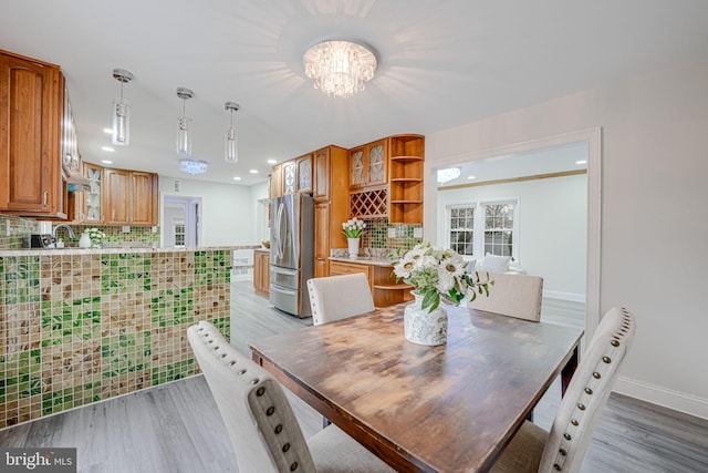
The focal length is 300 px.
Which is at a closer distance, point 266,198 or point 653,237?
point 653,237

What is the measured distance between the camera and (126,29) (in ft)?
5.69

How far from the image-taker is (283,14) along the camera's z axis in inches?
64.4

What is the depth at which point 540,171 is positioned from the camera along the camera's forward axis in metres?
5.65

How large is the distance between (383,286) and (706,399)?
2.57 meters

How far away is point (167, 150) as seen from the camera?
438 centimetres

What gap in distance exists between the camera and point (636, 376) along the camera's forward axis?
2.22m

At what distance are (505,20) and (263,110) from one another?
2.10m

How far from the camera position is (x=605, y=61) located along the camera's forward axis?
6.63 feet

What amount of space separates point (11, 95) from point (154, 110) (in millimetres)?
1107

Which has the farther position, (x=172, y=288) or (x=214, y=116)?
(x=214, y=116)

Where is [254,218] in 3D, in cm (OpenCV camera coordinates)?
(-248, -44, 752)

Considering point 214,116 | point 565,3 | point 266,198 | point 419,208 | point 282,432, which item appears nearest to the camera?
point 282,432

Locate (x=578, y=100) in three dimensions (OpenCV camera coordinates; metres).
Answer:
(1.85, -1.12, 2.47)

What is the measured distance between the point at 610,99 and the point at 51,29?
3788 mm

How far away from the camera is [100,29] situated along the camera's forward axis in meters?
1.74

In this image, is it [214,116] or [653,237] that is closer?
[653,237]

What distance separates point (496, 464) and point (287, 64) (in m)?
2.45

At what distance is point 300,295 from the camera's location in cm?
420

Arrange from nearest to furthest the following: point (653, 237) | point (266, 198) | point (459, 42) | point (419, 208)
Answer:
point (459, 42), point (653, 237), point (419, 208), point (266, 198)

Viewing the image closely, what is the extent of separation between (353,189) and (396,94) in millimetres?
1853

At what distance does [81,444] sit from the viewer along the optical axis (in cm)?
167

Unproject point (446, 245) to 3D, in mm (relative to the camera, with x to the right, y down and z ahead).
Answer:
(2226, 213, 7230)
